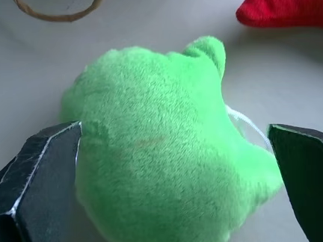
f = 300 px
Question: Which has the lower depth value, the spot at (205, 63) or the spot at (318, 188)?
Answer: It looks like the spot at (318, 188) is nearer.

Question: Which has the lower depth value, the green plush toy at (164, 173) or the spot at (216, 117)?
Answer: It looks like the green plush toy at (164, 173) is nearer.

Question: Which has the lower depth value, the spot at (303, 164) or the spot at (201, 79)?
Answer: It looks like the spot at (303, 164) is nearer.

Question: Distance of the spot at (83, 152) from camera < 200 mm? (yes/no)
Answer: yes

